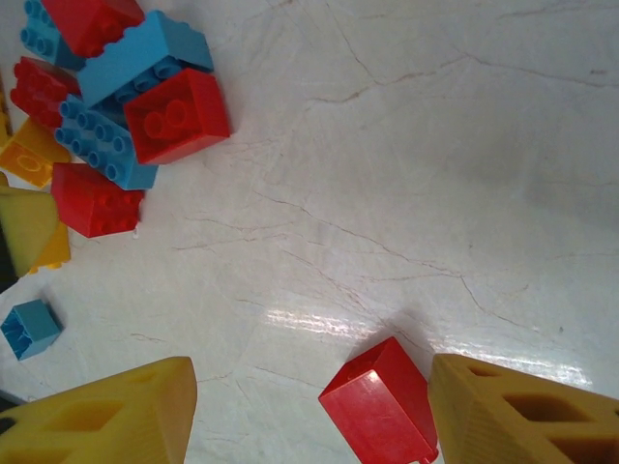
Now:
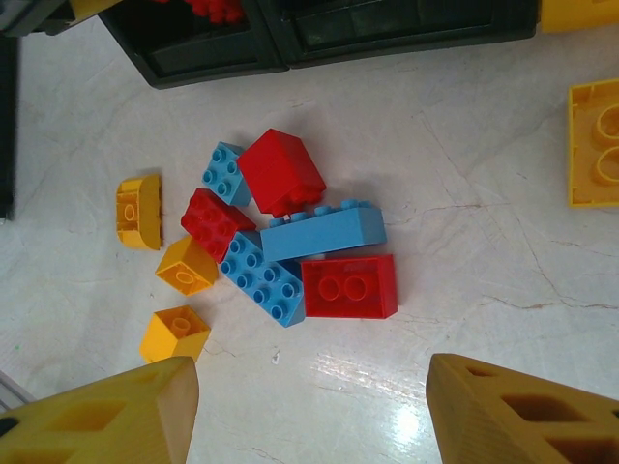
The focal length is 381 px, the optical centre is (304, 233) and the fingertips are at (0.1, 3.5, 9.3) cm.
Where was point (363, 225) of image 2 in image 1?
[166, 33]
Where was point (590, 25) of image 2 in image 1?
out of view
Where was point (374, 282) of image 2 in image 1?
[191, 101]
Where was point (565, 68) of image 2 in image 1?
out of view
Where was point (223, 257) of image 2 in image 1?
[60, 128]
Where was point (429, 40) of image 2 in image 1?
out of view
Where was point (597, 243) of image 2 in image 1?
[398, 7]
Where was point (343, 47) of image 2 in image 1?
out of view
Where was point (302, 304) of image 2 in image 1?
[134, 155]
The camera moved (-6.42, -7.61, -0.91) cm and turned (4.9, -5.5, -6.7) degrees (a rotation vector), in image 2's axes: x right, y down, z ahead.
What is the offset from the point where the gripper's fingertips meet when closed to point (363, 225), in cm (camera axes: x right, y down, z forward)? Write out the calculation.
Match in image 1: (166, 33)
Lens distortion: small
Corrected for the turn = (166, 33) rotated by (-4.9, 5.5, 6.7) degrees = (231, 66)
Shift in y = 66 - 225 = -159 px
Pixels from centre = 66 - 233 = -167 px
Depth = (focal length × move down - pixels from centre × move ahead) / shift = (381 × (-7.61) - (-167) × (-0.91)) / (-159) = (-2899.41 - 151.97) / (-159) = -3051.38 / (-159) = 19.2 cm
Right of the camera = (x - centre x) × depth / focal length = (363 - 304) × 19.2 / 381 = 3.0 cm
Down from the camera = (y - centre y) × depth / focal length = (225 - 233) × 19.2 / 381 = -0.4 cm
From the fingertips = (right, down, depth) - fingertips = (3.0, -0.4, 19.2) - (0.1, 3.5, 9.3) = (2.9, -3.9, 9.9) cm
Between the fingers? no
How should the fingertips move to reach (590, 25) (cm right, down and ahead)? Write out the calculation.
Match in image 1: out of view, so can't triangulate
Depth ≈ 14.1 cm
Right of the camera ≈ 10.7 cm
Down from the camera ≈ -7.8 cm
From the fingertips = (right, down, depth) - fingertips = (10.7, -7.8, 14.1) - (0.1, 3.5, 9.3) = (10.6, -11.3, 4.8) cm
Between the fingers? no
